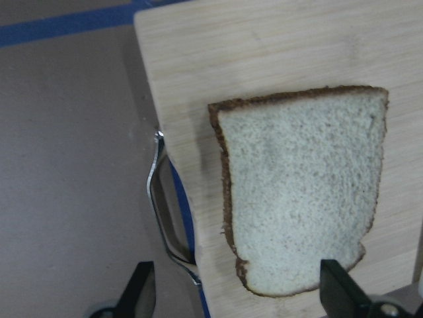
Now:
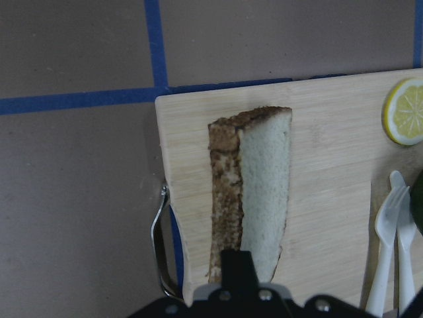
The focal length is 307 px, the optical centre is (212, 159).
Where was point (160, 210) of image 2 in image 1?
[154, 162]
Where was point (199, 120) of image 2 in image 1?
[192, 40]
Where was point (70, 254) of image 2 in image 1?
[57, 219]
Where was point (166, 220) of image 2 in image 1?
[167, 174]
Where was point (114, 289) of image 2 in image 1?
[115, 258]
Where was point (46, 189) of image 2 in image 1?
[17, 145]
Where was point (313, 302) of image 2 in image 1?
on the gripper
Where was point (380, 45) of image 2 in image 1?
out of view
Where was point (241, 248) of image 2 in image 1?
moved
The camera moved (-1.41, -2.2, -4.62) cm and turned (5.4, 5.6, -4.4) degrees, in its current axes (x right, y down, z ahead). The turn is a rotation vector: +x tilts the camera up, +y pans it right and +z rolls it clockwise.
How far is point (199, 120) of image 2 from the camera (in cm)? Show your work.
In image 1: (192, 40)
Lens distortion: small
Without the rotation = (192, 40) rotated by (-5.4, -5.6, 4.4) degrees = (171, 69)
Shift in y = 69 - 120 = -51 px
Pixels from centre = 69 - 159 = -90 px
Depth = (focal length * move down - pixels from centre * move ahead) / shift = (307 * (-2.2) - (-90) * (-4.62)) / (-51) = (-675.4 - 415.8) / (-51) = -1091.2 / (-51) = 21.4 cm
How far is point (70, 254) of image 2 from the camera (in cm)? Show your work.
In image 1: (57, 219)
Lens distortion: small
Without the rotation = (57, 219) rotated by (-5.4, -5.6, 4.4) degrees = (7, 240)
Shift in x = 7 - 70 = -63 px
Pixels from centre = 7 - 212 = -205 px
Depth = (focal length * move right - pixels from centre * move ahead) / shift = (307 * (-1.41) - (-205) * (-4.62)) / (-63) = (-432.87 - 947.1) / (-63) = -1379.97 / (-63) = 21.9 cm
